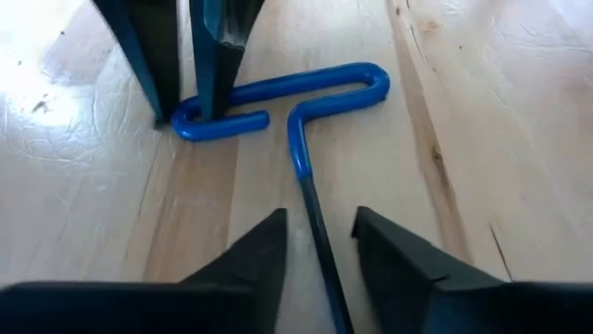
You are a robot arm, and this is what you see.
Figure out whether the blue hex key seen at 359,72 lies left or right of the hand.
right

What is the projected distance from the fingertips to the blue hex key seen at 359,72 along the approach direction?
5.0 cm

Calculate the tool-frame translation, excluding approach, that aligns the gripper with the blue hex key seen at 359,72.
right by 1.8 cm; up by 5.0 cm

